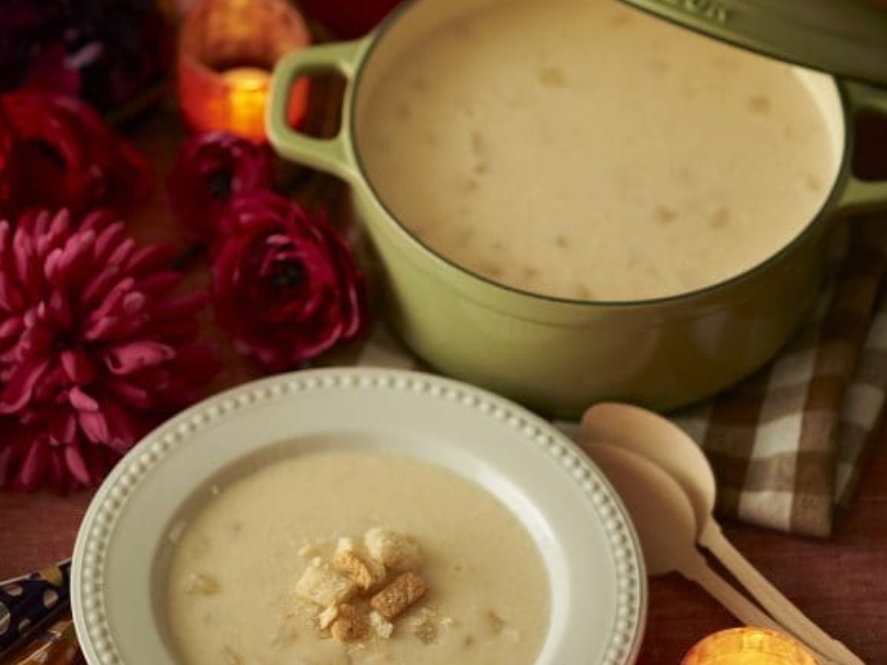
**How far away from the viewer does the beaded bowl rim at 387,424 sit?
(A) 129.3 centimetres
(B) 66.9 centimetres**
A

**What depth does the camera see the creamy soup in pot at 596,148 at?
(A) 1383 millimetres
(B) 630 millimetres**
A

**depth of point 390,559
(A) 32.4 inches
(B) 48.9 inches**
B

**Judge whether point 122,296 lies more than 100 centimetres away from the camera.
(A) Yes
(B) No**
A

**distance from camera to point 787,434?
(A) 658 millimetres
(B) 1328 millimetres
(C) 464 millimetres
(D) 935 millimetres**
B

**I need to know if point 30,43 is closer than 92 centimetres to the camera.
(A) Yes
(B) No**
B

